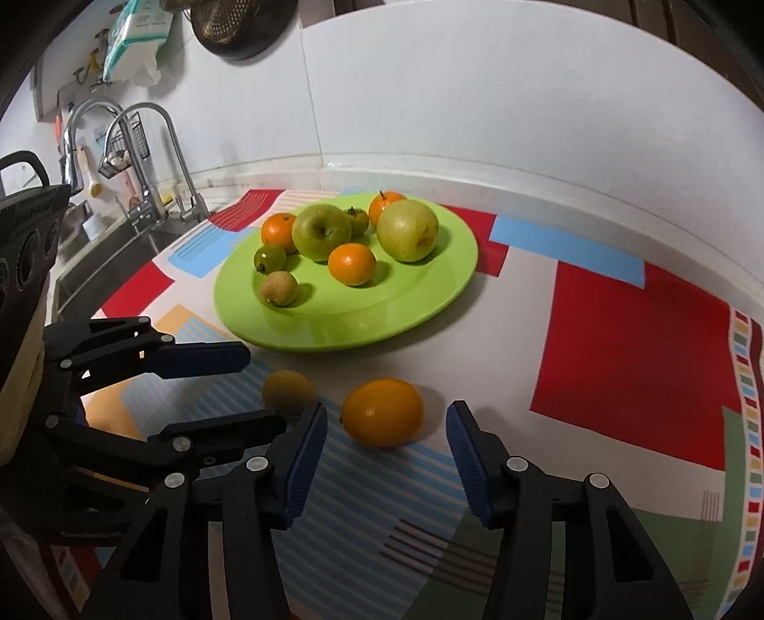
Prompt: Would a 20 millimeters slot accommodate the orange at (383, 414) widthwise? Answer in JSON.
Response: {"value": false}

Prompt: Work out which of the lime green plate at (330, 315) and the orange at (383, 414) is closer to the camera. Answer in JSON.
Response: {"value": "orange"}

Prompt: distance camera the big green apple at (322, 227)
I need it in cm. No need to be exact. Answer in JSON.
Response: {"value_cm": 22}

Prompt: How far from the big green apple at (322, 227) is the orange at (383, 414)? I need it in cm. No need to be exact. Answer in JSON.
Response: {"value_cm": 16}

